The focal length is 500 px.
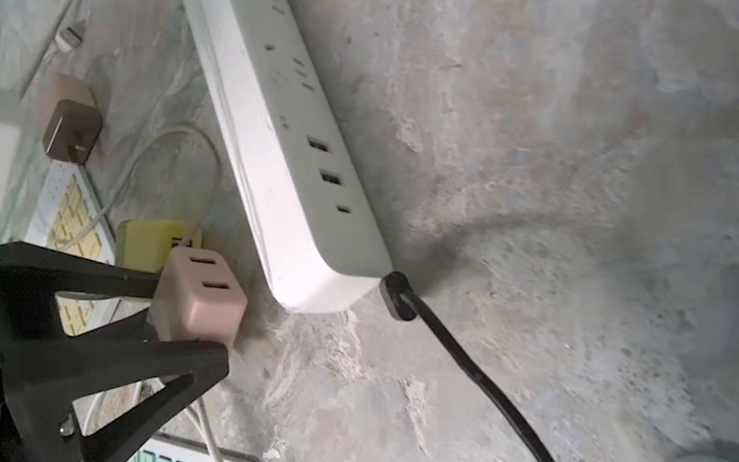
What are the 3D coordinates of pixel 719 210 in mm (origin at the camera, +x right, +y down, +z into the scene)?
(86, -4, 131)

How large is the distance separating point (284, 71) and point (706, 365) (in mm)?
162

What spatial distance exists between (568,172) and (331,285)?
78 mm

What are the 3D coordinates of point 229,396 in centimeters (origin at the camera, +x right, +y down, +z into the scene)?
(-6.8, 7.5, 23.0)

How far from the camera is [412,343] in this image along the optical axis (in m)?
0.176

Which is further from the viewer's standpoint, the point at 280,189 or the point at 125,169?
the point at 125,169

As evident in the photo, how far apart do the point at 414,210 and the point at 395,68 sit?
0.168ft

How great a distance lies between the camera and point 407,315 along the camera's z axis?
174 millimetres

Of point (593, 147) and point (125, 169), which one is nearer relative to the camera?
point (593, 147)

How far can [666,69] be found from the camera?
141mm

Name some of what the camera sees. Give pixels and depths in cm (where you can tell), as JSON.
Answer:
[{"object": "black cable", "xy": [495, 391]}, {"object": "yellow adapter", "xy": [149, 244], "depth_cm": 24.6}, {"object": "pink adapter", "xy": [200, 299], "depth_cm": 20.5}, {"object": "white power strip", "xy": [270, 100], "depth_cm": 18.0}]

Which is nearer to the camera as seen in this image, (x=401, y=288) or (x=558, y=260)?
(x=558, y=260)

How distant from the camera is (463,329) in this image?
16.6cm

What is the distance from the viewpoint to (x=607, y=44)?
15.1 centimetres

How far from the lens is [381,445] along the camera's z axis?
18.0 centimetres

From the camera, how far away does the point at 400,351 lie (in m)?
0.179

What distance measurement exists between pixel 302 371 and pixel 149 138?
0.173 m

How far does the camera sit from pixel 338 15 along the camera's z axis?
212 mm
